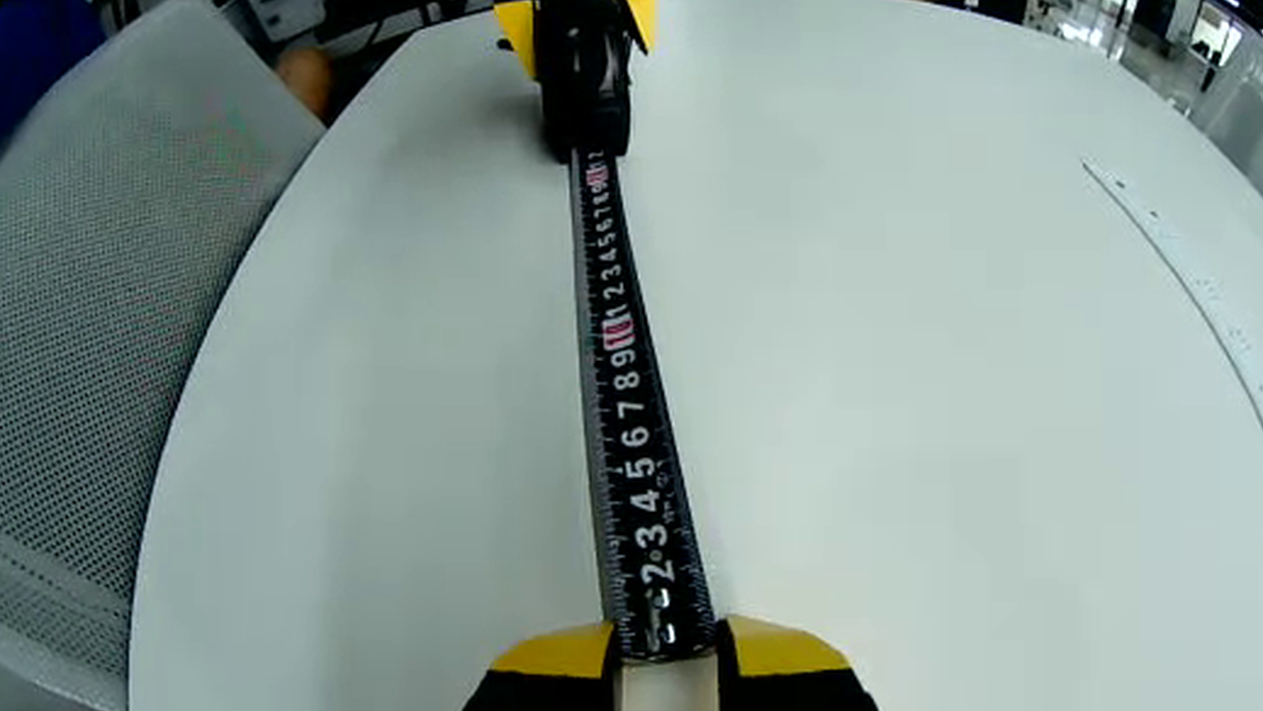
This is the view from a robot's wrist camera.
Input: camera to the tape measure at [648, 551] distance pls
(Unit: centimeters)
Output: About 12.1 cm.
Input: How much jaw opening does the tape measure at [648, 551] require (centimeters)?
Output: About 2.4 cm.
